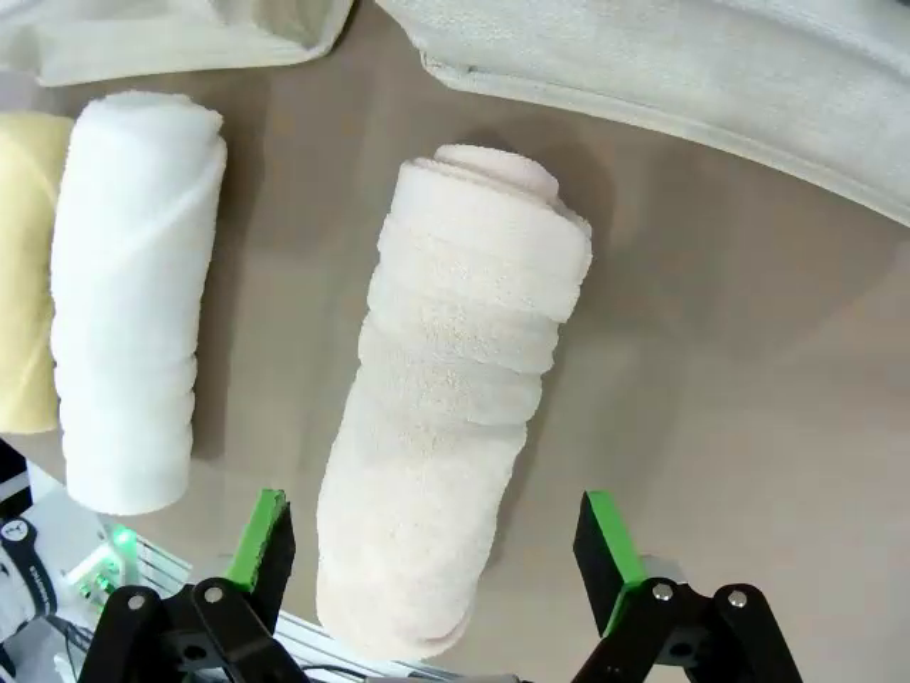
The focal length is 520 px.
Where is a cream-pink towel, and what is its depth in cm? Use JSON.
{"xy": [455, 413], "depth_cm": 16.5}
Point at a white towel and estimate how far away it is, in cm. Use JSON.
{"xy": [135, 299], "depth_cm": 19.7}
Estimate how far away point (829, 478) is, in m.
0.201
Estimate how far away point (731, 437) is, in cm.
20.9
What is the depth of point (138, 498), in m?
0.228
